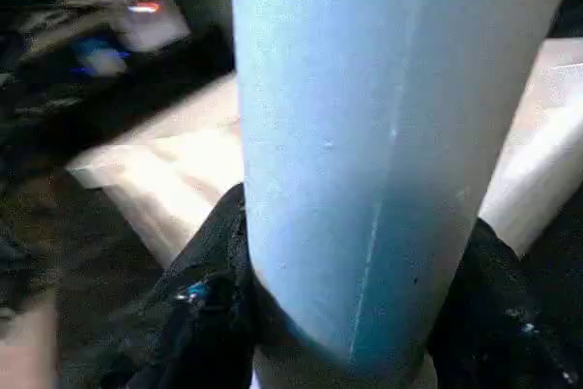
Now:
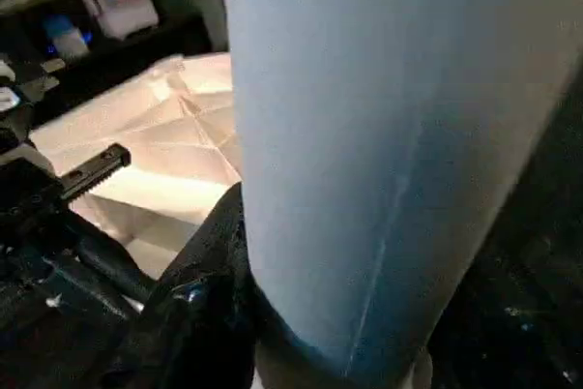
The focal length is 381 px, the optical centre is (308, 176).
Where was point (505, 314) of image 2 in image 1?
on the gripper
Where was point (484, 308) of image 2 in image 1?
on the gripper
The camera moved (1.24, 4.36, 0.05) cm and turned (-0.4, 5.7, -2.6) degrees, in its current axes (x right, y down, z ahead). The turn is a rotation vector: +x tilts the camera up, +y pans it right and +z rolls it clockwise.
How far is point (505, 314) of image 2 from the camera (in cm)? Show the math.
In image 1: it moves with the camera, so can't triangulate
Depth by eye ≈ 6.4 cm
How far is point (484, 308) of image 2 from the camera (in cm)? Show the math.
In image 1: it moves with the camera, so can't triangulate
Depth by eye ≈ 6.7 cm
